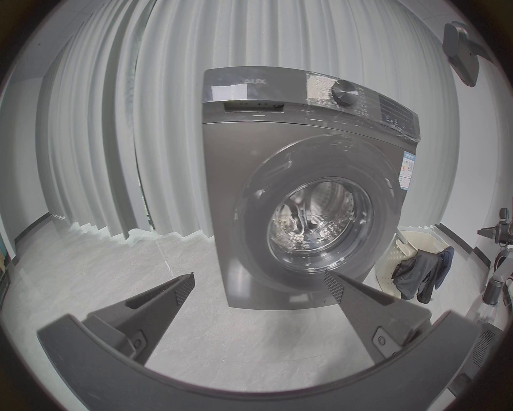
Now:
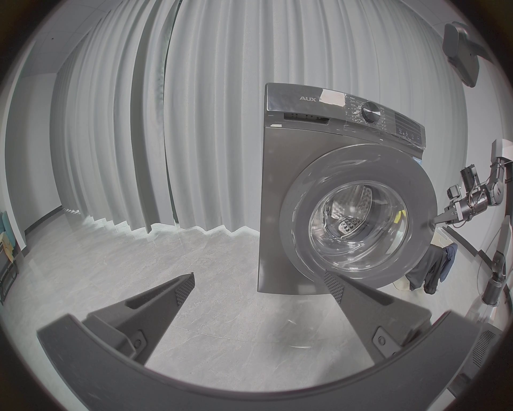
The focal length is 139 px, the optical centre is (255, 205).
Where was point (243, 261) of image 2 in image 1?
[218, 270]
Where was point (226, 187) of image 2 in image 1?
[199, 192]
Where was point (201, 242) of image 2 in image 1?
[176, 250]
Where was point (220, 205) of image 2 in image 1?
[195, 210]
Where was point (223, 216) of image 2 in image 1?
[200, 220]
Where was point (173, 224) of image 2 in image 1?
[150, 230]
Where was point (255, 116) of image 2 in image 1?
hidden
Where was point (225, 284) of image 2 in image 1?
[196, 296]
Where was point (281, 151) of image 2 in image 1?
[224, 150]
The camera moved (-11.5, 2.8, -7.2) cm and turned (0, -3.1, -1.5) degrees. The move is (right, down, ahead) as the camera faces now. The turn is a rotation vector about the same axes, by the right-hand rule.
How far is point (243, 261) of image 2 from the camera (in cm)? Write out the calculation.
Same point in image 1: (218, 270)
Lens distortion: too large to triangulate
Depth by eye ≈ 83.8 cm
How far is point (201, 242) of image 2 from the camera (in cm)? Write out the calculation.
Same point in image 1: (176, 250)
Lens distortion: too large to triangulate
Depth by eye ≈ 98.1 cm
